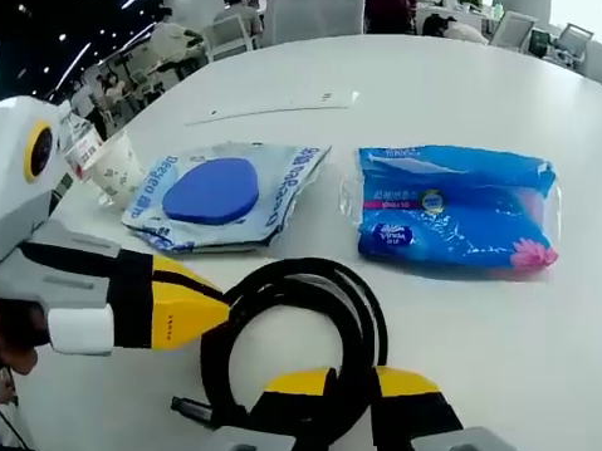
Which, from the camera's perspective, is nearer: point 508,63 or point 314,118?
point 314,118

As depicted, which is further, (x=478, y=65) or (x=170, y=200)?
(x=478, y=65)

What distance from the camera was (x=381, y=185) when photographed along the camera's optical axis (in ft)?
0.535

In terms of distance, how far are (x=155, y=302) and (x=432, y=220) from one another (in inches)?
6.11

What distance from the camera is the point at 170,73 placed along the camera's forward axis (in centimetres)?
328.0

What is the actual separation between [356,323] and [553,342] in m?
0.131

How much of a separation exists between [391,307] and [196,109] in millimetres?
529

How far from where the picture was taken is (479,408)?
91mm

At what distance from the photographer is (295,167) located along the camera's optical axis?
0.707ft

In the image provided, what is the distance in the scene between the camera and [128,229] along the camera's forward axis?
0.899 feet

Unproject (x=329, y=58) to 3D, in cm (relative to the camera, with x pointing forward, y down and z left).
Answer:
(53.2, -39.2, -4.9)

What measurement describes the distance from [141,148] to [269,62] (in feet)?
1.333

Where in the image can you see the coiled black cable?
(293,333)

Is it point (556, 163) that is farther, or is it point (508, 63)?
point (508, 63)

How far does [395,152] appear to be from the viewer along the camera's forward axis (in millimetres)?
152

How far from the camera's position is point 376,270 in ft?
0.537

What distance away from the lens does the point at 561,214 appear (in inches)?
5.83

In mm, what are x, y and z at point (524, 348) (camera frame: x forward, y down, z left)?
(102, 71, -128)
